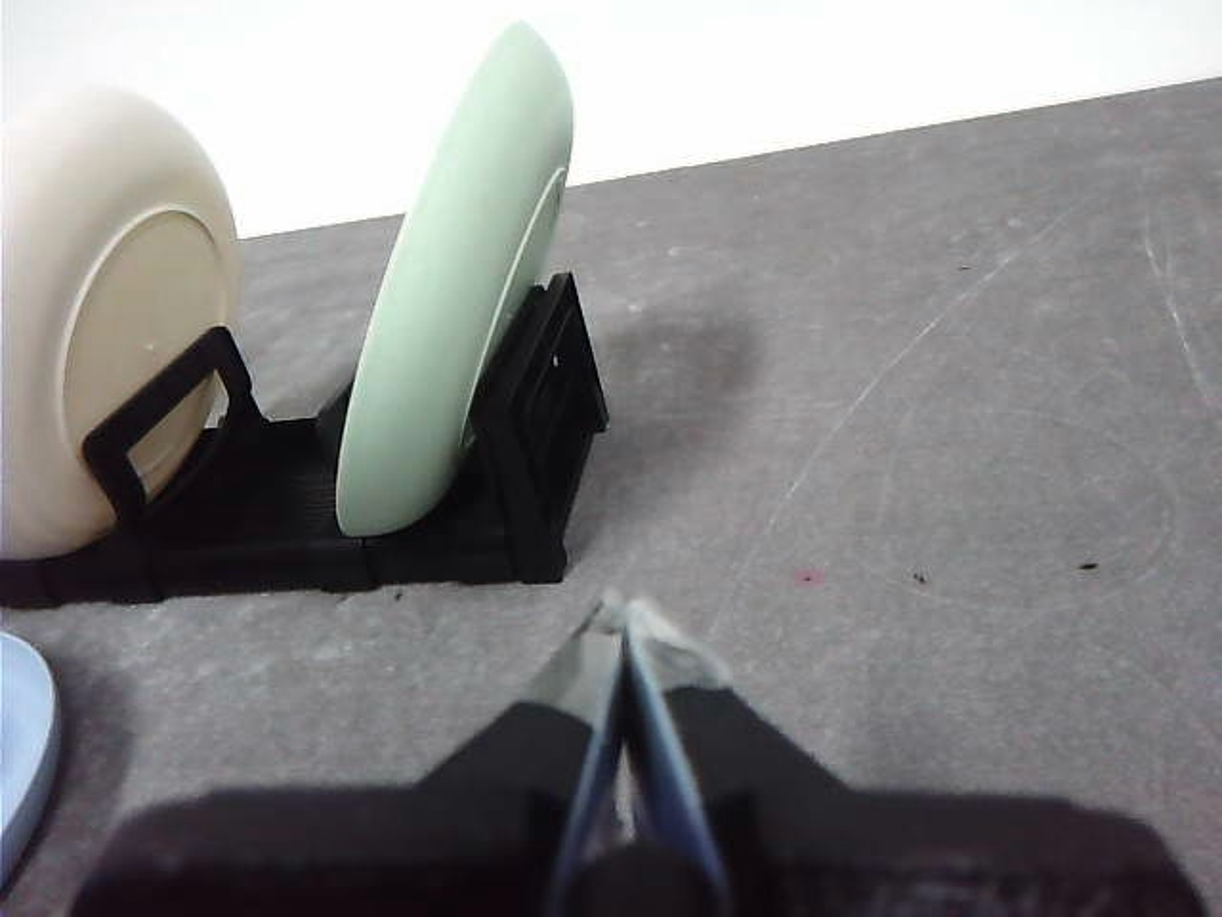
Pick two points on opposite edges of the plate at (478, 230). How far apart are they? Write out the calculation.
Real size ≈ 17.3 cm
Edge pixels: (349, 534), (553, 56)
Size in pixels = √((553 - 349)² + (534 - 56)²) = 520 px
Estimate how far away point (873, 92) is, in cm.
68.4
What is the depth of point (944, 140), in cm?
65.5
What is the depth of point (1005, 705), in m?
0.247
